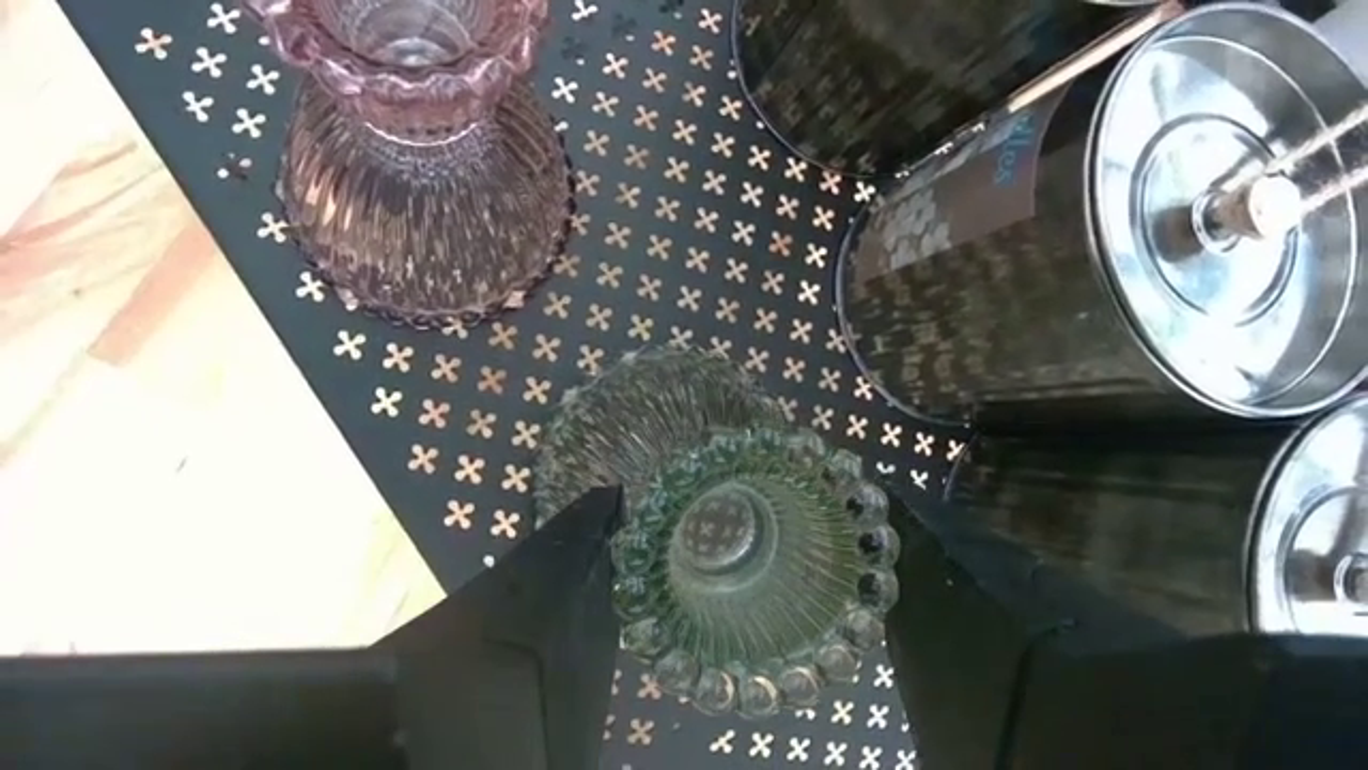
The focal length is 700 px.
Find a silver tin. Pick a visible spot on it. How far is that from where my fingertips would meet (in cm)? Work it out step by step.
Where the fingertips would meet: pixel (745, 508), depth ≈ 10.9 cm
Silver tin: pixel (1061, 300), depth ≈ 12.7 cm
Ahead = object depth − fingertip depth = 12.7 − 10.9 = 1.8 cm
Right of the fingertips ≈ 6.0 cm
Down from the fingertips ≈ -3.5 cm
Straight-line distance = √(ahead² + right² + down²) = √(1.8² + 6.0² + (-3.5)²) = 7.2 cm
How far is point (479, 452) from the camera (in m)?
0.17
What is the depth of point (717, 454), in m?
0.09
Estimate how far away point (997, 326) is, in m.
0.15
